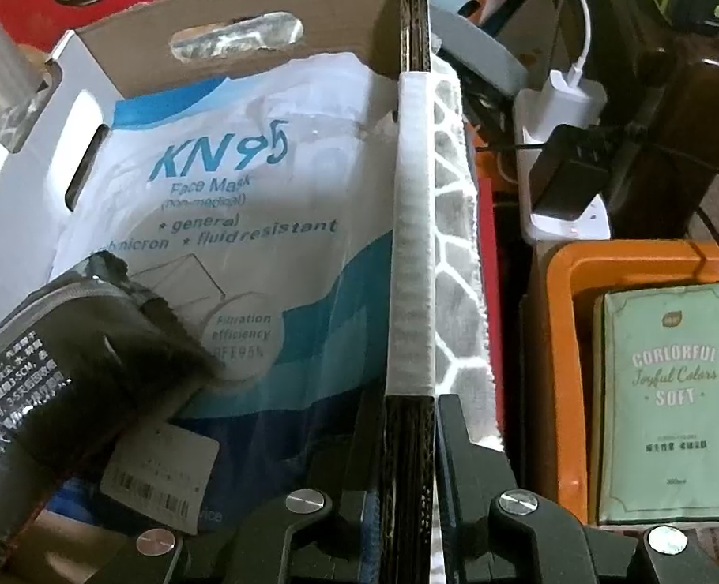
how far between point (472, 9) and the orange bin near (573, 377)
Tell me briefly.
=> 462mm or so.
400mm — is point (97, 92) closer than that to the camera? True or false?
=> true
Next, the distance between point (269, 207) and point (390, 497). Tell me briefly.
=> I'd say 114mm.
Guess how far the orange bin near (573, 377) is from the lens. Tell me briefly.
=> Its depth is about 218mm.
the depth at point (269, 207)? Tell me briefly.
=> Maybe 170mm.
